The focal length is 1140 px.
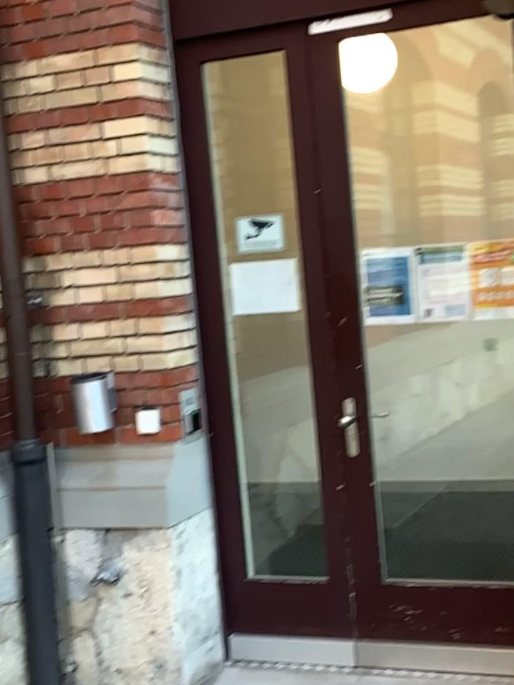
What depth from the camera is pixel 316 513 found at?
15.2ft

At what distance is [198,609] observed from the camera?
4.71 m

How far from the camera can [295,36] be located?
4416mm

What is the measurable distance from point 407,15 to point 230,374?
5.33 ft

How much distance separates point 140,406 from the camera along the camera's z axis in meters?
4.58

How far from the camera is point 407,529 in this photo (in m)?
4.46

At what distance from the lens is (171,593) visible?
461 cm

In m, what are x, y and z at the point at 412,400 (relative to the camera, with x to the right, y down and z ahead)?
(0.61, 0.23, 4.41)

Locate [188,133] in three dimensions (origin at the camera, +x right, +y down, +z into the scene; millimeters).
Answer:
(-279, -853, 4658)

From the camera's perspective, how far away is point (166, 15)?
4.57 m

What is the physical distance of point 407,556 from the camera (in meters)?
4.48

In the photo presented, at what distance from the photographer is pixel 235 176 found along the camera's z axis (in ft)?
15.4

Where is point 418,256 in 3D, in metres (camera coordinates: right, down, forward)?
(0.63, -0.33, 4.37)
